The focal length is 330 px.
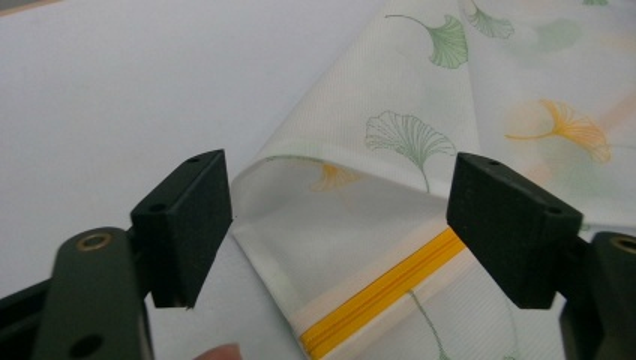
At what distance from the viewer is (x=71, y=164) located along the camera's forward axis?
205 millimetres

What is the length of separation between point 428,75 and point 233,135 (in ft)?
0.478

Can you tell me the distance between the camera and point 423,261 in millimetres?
159

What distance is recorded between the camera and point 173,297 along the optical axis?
0.077 metres

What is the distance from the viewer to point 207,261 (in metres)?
0.089

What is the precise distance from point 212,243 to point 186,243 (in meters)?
0.015

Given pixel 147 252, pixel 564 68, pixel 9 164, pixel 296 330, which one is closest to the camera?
pixel 147 252

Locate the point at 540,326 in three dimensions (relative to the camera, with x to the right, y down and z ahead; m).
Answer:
(0.099, 0.065, 0.144)

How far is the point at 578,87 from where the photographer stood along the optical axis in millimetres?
233

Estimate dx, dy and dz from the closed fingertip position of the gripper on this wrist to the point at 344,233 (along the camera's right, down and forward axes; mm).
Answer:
(9, 33, 64)

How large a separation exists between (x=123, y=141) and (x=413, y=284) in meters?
0.200

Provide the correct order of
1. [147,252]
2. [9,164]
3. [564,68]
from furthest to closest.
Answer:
[564,68] → [9,164] → [147,252]

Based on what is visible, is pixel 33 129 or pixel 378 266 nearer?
pixel 378 266

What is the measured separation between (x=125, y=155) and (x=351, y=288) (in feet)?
0.544

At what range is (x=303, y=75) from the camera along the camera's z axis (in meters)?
0.250

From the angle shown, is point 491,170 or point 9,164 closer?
point 491,170

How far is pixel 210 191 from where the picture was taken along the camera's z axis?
92 millimetres

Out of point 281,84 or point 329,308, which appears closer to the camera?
point 329,308

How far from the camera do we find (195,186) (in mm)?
84

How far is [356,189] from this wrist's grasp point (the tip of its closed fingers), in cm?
8.0

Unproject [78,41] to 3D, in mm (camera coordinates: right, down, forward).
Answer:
(-207, -121, 280)

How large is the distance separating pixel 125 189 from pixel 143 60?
0.410 ft

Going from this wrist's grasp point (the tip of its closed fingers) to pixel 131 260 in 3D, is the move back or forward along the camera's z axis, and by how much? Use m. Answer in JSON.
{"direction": "back", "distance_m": 0.042}

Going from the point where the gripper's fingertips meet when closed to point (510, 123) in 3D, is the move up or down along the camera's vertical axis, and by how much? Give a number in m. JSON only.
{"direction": "up", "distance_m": 0.033}

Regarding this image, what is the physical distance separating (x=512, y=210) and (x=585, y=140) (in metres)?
0.174

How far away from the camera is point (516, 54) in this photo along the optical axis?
10.16 inches

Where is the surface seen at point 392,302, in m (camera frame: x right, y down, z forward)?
(0.034, 0.056, 0.149)
